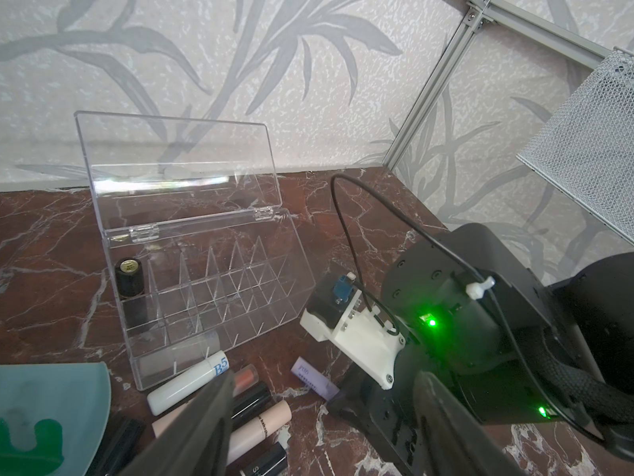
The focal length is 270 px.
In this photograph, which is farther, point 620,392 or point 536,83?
point 536,83

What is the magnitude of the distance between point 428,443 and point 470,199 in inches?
28.02

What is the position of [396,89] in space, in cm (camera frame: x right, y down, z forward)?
(19.2, -33.7, 63.8)

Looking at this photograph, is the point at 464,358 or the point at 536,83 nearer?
the point at 464,358

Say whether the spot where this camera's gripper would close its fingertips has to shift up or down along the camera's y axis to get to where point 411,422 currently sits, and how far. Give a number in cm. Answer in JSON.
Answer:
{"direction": "down", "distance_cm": 8.5}

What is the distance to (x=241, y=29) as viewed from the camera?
37.7 centimetres

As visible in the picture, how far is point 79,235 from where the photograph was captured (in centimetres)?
31.6

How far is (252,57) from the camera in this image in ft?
1.350

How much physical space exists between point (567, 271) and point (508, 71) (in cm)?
42.4

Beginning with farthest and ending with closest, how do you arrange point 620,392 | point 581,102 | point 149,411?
1. point 581,102
2. point 149,411
3. point 620,392

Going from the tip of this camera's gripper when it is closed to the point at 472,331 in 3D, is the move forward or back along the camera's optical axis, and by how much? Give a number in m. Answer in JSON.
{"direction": "forward", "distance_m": 0.045}

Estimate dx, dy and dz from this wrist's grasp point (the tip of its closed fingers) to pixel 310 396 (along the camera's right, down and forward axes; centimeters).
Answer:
(-0.9, 11.2, 19.6)

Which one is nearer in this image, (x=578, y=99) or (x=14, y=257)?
(x=14, y=257)

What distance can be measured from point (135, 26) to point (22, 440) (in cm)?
38.6

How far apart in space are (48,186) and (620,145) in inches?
32.74

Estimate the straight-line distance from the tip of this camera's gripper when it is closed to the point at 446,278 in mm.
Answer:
83

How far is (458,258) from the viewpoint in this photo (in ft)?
0.440

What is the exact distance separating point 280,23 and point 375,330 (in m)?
0.426

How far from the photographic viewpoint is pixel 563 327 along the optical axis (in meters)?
0.145

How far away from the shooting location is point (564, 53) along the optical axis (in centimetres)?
48.0

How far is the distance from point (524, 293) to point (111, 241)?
0.290 m

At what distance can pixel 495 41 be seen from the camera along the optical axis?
0.573 meters

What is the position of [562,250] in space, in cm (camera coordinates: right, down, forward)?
(52.6, 2.6, 55.8)

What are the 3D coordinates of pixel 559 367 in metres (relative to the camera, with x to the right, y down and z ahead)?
(0.120, 0.059, 0.129)

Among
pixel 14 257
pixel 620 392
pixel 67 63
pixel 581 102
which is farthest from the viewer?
pixel 581 102

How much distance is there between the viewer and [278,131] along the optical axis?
533mm

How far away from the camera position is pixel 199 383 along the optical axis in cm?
25.1
